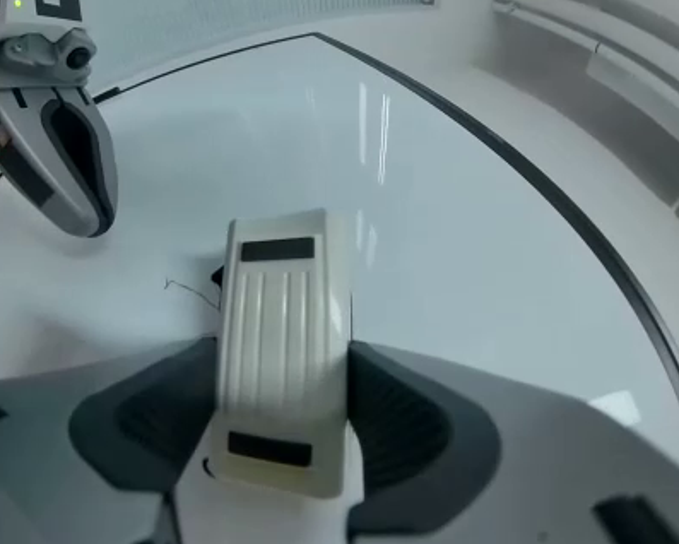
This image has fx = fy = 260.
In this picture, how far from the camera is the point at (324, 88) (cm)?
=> 30.6
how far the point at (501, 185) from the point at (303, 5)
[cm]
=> 107.6
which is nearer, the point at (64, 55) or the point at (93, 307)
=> point at (64, 55)
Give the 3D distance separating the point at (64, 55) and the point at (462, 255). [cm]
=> 29.7
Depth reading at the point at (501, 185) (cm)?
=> 19.6
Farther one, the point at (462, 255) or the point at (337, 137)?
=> point at (337, 137)
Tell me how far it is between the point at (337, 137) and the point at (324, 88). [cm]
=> 14.1
